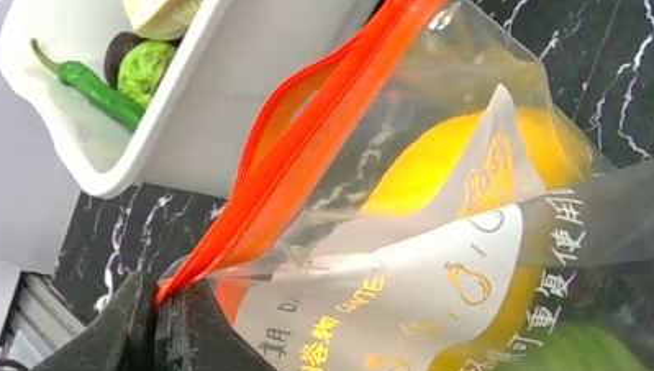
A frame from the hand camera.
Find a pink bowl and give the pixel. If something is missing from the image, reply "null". null
